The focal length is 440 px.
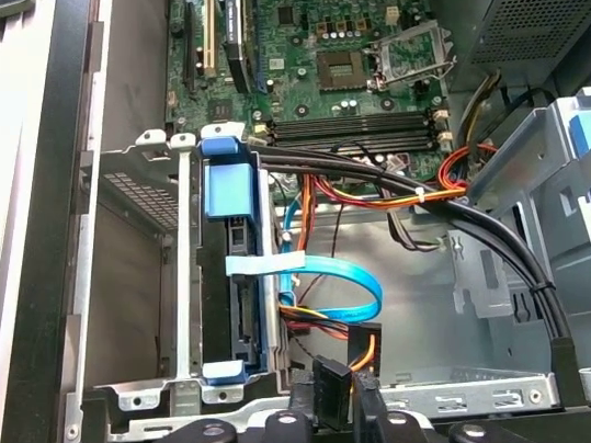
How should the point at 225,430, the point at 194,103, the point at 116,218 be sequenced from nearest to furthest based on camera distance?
the point at 225,430
the point at 116,218
the point at 194,103

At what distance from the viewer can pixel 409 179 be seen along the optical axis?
282 mm

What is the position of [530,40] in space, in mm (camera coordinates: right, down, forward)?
(181, -140, 326)

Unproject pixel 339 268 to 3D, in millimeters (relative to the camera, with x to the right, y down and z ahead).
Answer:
(19, 20, 188)

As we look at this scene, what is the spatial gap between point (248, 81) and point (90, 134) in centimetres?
16.9

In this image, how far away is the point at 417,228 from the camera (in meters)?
0.355

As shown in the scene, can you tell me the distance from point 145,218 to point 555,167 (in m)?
0.262

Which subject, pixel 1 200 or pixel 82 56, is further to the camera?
pixel 1 200

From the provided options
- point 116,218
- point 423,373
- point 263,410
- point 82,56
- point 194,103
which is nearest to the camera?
point 263,410

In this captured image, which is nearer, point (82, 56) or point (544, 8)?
point (82, 56)

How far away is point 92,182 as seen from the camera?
0.669 ft

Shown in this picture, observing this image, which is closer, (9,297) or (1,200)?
(9,297)

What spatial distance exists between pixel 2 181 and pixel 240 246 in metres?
0.306

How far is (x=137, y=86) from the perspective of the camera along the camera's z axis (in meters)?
0.332

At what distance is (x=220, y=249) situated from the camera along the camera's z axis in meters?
0.204

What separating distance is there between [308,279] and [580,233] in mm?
202

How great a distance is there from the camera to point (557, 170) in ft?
0.703

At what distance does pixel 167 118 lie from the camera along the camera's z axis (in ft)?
1.255

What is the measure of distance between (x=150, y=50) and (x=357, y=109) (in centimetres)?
18.3

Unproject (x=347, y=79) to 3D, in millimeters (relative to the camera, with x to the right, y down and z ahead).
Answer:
(46, -126, 383)

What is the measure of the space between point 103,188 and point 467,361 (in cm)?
28.5

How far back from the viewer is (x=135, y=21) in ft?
1.113

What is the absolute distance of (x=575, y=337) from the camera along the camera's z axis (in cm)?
21.0
